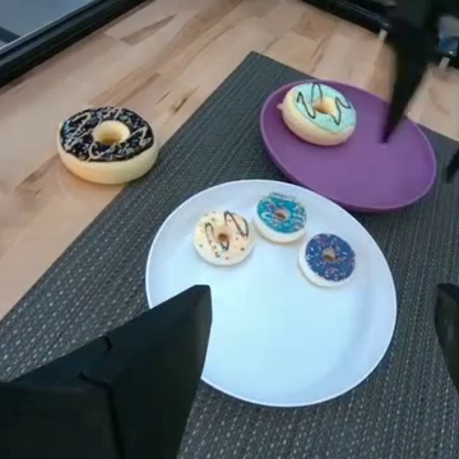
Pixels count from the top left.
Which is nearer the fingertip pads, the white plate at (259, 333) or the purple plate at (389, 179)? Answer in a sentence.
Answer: Between the white plate at (259, 333) and the purple plate at (389, 179), the closer to the fingers is the white plate.
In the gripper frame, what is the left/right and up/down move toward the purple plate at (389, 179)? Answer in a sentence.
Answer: To line the gripper up with the purple plate at (389, 179) in its own frame, it should move 10 cm right and 4 cm down.
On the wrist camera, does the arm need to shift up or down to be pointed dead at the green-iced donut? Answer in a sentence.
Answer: In the gripper's camera frame, the direction toward the green-iced donut is up.
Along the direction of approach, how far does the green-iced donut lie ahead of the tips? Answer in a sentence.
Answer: Ignoring sideways offset, the green-iced donut is ahead of the fingertips along the gripper's pointing direction by 37 cm.
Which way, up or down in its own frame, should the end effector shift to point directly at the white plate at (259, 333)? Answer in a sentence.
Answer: For pointing at the white plate at (259, 333), the required vertical shift in gripper coordinates is down.
